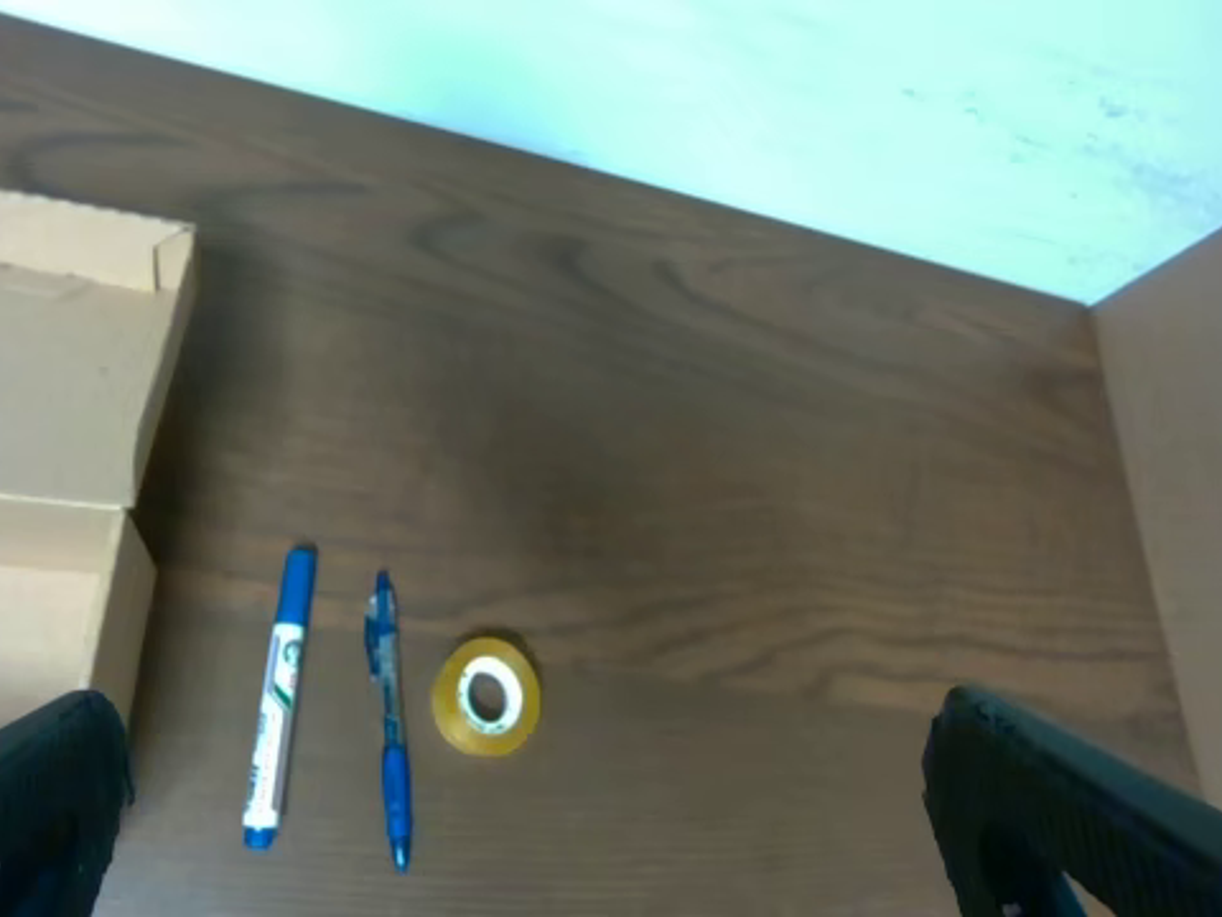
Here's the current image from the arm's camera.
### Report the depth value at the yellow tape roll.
413 mm.

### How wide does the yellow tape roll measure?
54 mm.

